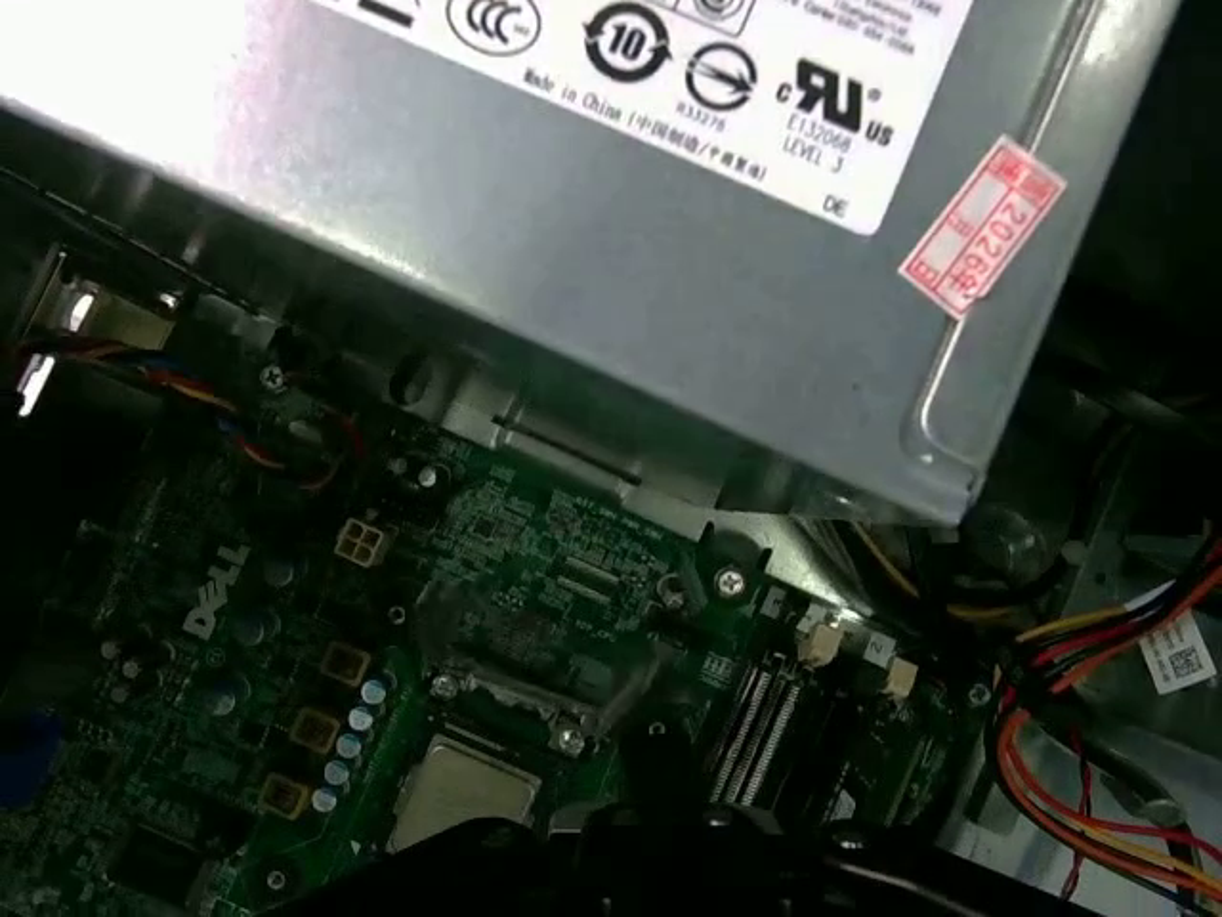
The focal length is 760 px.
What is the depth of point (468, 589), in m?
0.201
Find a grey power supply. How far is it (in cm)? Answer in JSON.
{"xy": [575, 287], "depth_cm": 6.2}
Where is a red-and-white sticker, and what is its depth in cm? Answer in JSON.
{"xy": [980, 220], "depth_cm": 6.3}
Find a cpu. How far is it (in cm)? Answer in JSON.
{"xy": [461, 799], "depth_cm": 19.2}
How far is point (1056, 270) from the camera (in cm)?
6.3
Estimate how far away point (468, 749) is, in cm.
19.4
